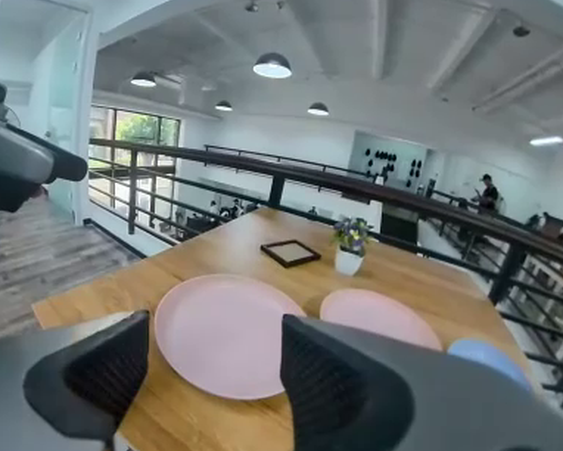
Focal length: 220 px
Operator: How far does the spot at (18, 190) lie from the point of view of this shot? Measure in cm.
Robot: 9.7 cm
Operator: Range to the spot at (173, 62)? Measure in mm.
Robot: 4244 mm
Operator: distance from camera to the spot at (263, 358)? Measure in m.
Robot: 0.305 m
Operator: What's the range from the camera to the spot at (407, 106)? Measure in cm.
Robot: 520.8 cm
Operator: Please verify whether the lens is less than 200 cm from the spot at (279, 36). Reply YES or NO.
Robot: NO
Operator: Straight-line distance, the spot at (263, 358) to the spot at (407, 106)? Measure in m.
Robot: 6.697 m
